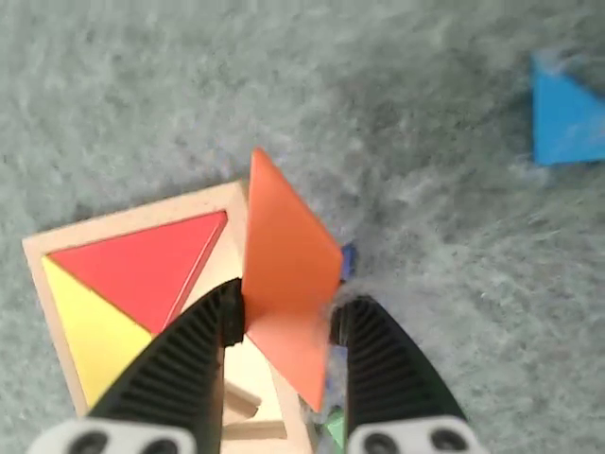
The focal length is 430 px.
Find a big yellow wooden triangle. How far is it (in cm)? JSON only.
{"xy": [104, 338], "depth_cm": 20.9}
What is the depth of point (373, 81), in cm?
16.3
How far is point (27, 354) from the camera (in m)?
0.25
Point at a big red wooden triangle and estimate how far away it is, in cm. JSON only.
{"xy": [144, 271], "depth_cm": 19.7}
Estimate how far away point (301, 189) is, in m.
0.18
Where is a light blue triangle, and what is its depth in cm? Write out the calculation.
Position in the image: (568, 113)
Edges: (569, 78), (569, 162)
Span in pixels = 162 - 78 = 84 px
Actual span ≈ 2.8 cm
Distance from the camera = focal length * actual span / span in pixels = 430 * 2.8 / 84 = 14.3 cm
